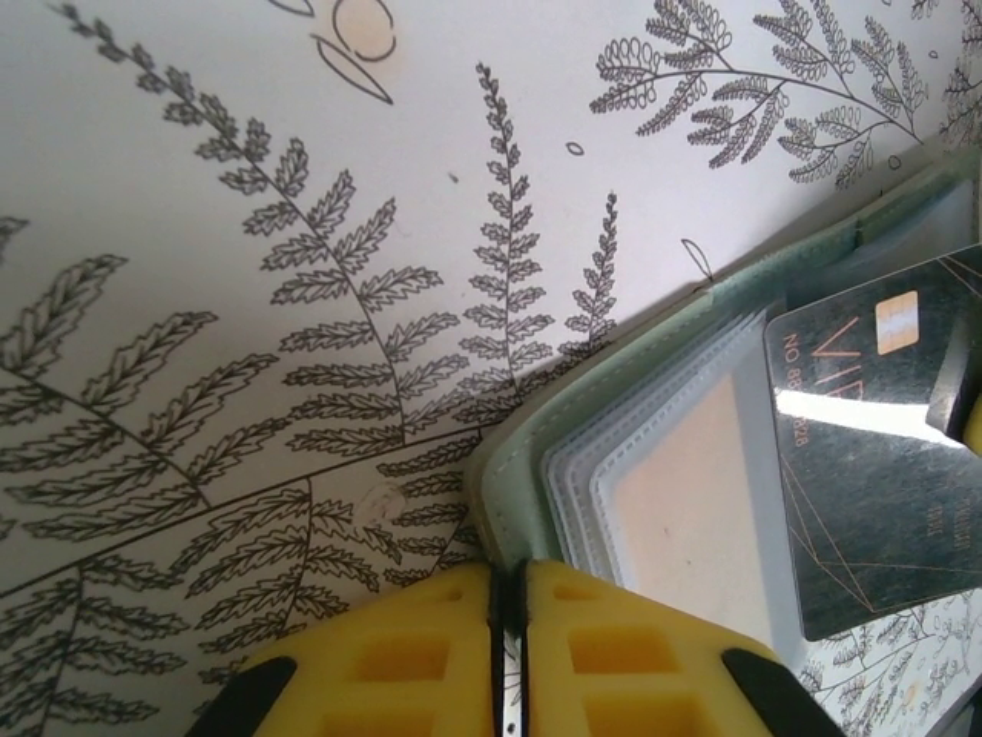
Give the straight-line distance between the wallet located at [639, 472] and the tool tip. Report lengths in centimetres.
2.8
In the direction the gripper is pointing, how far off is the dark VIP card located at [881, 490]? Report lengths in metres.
0.033
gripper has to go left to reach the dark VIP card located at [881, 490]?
No
